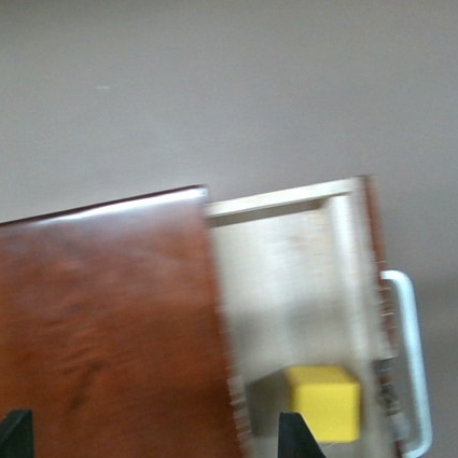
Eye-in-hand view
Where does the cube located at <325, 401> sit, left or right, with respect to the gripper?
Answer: right
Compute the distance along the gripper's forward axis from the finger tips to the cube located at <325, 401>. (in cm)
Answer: 17 centimeters
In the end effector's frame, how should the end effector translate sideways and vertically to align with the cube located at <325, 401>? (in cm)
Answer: right by 13 centimeters, then down by 7 centimeters
